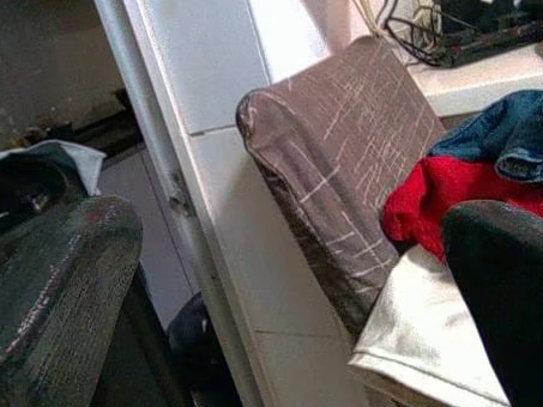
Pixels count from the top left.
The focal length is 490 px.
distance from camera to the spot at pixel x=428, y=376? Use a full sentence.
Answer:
Looking through the camera, the spot at pixel x=428, y=376 is about 11.5 in away.
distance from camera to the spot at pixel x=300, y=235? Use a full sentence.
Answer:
Looking through the camera, the spot at pixel x=300, y=235 is about 14.7 in away.
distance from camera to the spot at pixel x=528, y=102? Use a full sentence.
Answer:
Looking through the camera, the spot at pixel x=528, y=102 is about 14.0 in away.
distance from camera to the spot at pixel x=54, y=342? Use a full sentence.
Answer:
Looking through the camera, the spot at pixel x=54, y=342 is about 2.5 in away.
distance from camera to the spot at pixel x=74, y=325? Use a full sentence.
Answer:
Looking through the camera, the spot at pixel x=74, y=325 is about 2.8 in away.
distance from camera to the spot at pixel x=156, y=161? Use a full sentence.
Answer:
Looking through the camera, the spot at pixel x=156, y=161 is about 22.3 in away.
